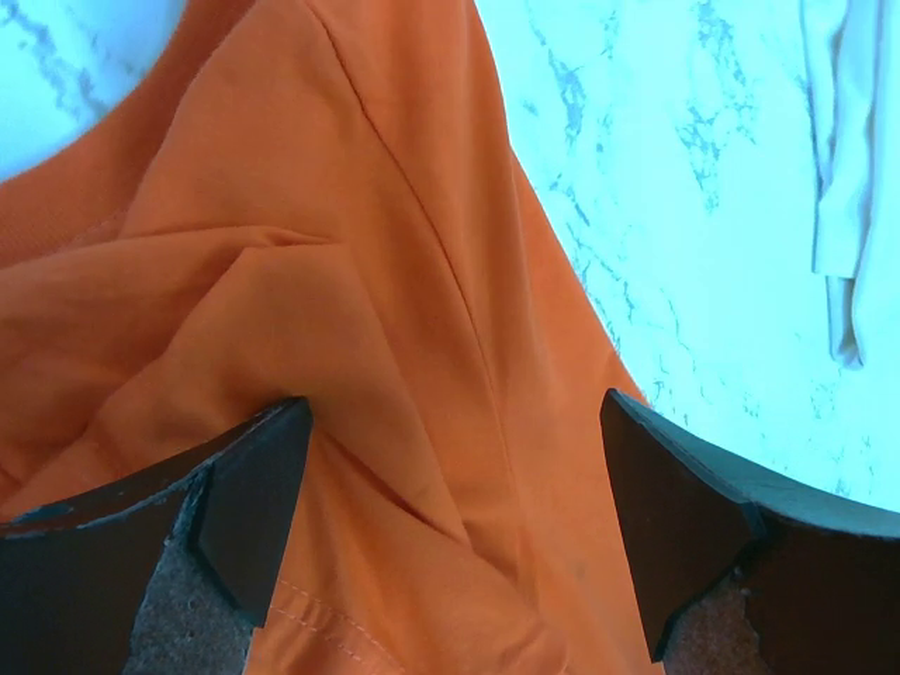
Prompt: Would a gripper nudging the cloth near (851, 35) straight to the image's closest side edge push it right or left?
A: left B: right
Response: B

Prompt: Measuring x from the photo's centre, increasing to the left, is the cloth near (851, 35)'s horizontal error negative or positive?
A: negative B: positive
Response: A

